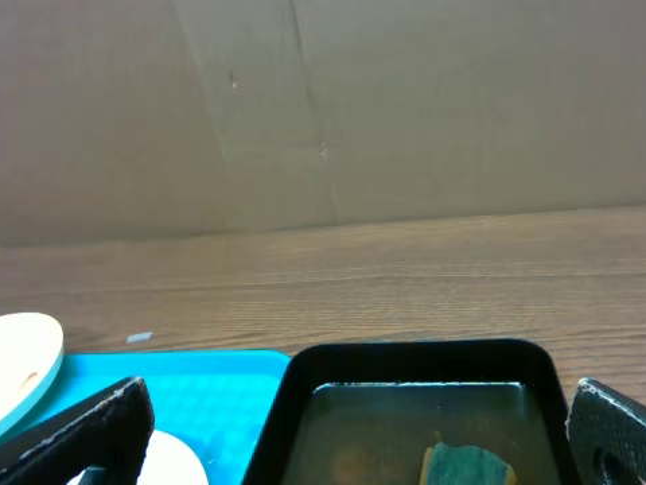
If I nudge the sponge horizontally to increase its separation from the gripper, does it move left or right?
right
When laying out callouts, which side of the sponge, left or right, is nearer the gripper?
left
